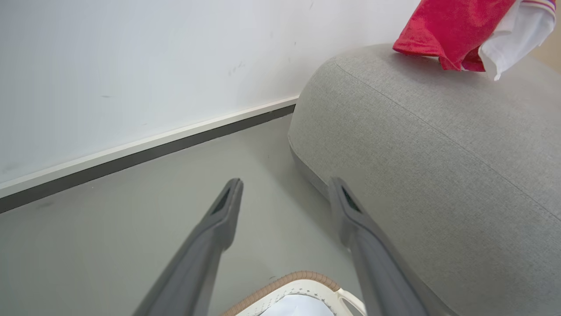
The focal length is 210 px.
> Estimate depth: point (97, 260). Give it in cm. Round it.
39 cm
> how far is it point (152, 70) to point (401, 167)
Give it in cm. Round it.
50 cm
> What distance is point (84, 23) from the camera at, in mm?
318 mm
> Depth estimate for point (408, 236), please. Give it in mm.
369 mm
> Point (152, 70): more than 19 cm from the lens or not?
yes
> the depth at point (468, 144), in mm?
295 mm
